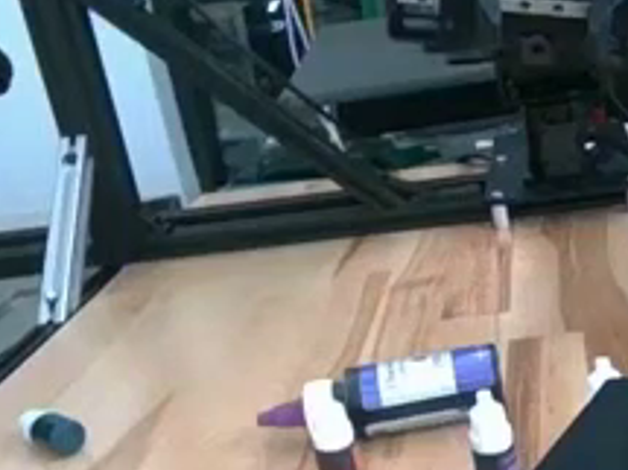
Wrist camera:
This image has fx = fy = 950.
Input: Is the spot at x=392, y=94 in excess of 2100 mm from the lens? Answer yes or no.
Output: No.
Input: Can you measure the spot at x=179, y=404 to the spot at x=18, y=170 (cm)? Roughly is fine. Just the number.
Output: 311
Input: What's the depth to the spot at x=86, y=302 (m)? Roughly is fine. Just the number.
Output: 0.77
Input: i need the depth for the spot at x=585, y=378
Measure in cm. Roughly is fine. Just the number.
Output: 48
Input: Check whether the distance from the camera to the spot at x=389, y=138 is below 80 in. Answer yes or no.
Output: Yes.
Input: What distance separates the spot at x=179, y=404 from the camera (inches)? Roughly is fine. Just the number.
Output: 22
